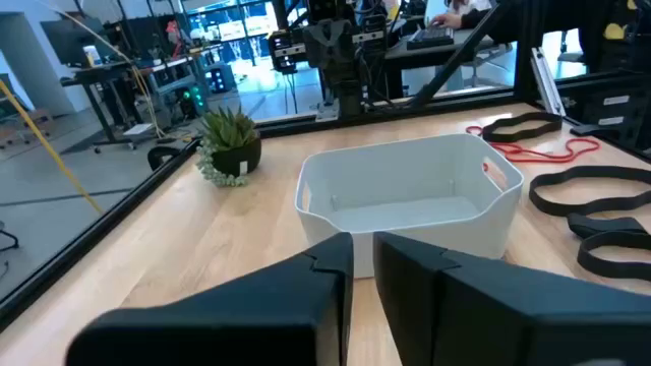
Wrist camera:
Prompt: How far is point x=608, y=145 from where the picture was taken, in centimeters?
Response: 46.0 cm

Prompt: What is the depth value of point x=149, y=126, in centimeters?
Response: 400.1 cm

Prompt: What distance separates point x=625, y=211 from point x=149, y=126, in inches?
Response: 177.1 in

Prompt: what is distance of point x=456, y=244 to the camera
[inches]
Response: 11.4 in

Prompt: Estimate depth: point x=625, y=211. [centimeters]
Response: 33.4 cm

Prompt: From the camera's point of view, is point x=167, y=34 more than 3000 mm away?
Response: yes

